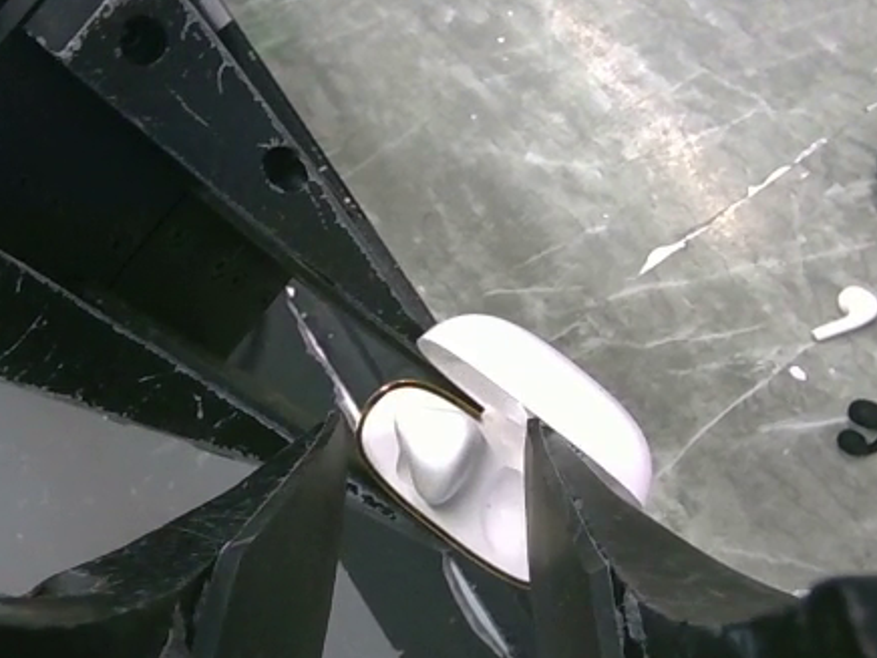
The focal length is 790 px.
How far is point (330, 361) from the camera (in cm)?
44.2
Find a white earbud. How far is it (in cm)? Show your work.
Position in the image: (447, 449)
Edge pixels: (437, 410), (447, 500)
Size in pixels = sqrt((447 - 437)^2 + (500 - 410)^2) = 91 px
Real size: about 1.7 cm
Distance = focal length * real size / size in pixels = 790 * 1.7 / 91 = 14.8 cm
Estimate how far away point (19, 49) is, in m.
0.12
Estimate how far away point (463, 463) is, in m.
0.15
